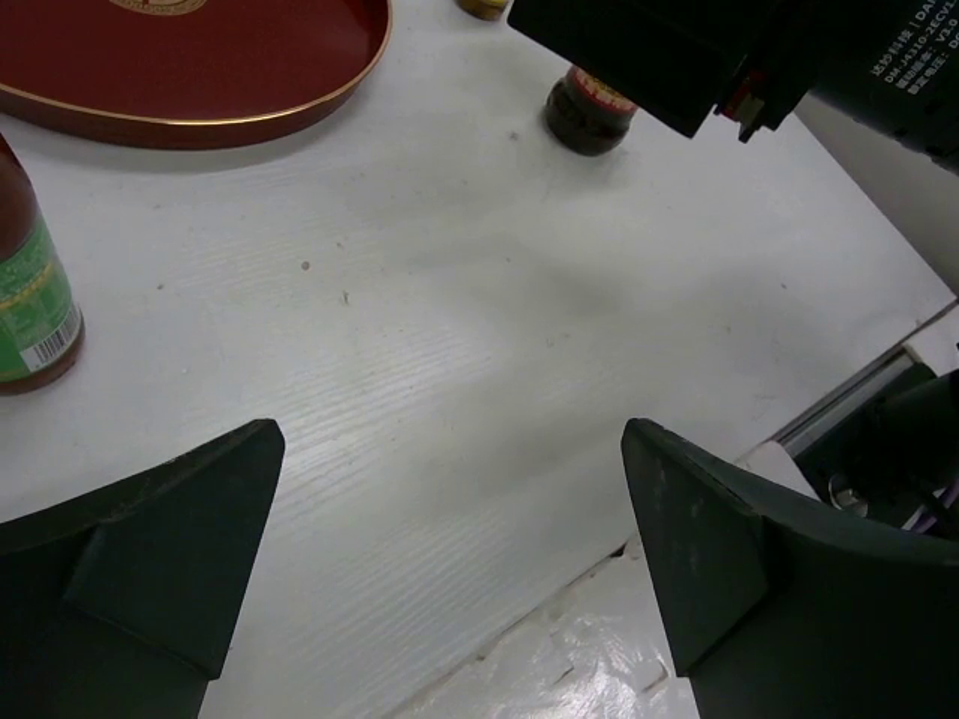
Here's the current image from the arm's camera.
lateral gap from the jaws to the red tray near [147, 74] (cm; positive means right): -17.6
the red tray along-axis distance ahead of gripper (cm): 25.2
